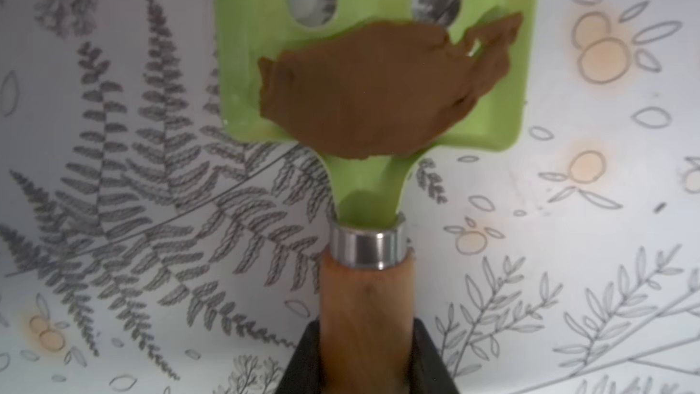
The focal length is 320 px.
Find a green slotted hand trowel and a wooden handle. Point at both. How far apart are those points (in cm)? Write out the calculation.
Green slotted hand trowel: pixel (260, 30), depth: about 7.7 cm
Wooden handle: pixel (366, 300), depth: about 7.3 cm
Gap in the image plane: about 6.3 cm
Depth gap = 7.7 - 7.3 = 0.4 cm
Straight-line distance = sqrt(gap in the image plane^2 + depth gap^2) = sqrt(6.3^2 + 0.4^2) = 6.3 cm
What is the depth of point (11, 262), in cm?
10.3
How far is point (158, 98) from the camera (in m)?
0.087
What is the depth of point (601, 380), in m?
0.095
